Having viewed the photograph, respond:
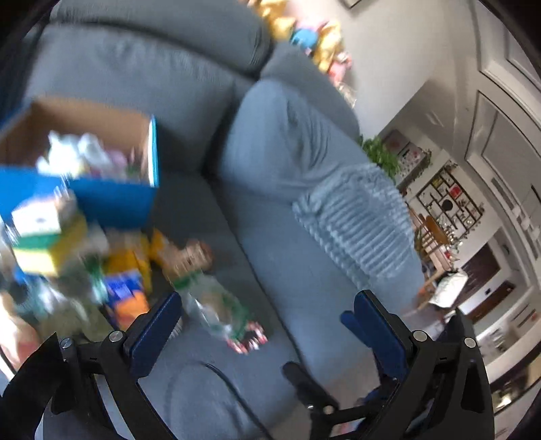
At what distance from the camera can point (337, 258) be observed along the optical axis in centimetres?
66.9

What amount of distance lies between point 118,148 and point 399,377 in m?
0.531

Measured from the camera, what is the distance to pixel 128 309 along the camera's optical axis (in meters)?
0.181

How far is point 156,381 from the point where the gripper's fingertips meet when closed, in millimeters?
194

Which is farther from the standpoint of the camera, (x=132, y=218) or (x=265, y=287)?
(x=265, y=287)

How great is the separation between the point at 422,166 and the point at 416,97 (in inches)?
51.19

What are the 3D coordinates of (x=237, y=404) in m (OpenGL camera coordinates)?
(-0.042, -0.234, -0.209)

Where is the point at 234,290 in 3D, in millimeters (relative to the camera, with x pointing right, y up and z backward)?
(-61, -106, -363)

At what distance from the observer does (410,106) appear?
2539mm

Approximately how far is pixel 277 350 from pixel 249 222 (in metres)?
0.336

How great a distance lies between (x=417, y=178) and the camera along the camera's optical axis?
3187mm

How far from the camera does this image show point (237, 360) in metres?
0.258

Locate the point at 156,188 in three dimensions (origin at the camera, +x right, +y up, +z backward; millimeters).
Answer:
(-141, 54, -233)

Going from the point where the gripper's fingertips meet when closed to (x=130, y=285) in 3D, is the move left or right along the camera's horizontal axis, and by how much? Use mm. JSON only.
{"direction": "left", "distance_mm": 153}

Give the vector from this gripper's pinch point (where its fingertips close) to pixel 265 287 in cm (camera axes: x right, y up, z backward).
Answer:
(-0.6, -8.5, -30.3)

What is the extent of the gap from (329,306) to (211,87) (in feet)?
2.039

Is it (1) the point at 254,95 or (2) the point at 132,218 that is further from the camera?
(1) the point at 254,95

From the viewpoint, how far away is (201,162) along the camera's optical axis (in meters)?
0.555

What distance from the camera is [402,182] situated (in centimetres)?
316.3

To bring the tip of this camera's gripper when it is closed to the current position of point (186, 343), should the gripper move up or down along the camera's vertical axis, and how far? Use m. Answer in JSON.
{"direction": "down", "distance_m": 0.112}

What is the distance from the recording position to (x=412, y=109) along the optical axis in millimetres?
2585

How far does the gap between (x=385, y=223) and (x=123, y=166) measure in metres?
0.805

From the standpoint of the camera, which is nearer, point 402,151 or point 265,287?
point 265,287

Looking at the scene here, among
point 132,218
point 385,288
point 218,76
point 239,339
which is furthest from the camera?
point 385,288

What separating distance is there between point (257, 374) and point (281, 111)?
1.832ft

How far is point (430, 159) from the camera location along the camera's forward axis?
292.6 centimetres

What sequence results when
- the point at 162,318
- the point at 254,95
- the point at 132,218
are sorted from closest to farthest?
1. the point at 162,318
2. the point at 132,218
3. the point at 254,95
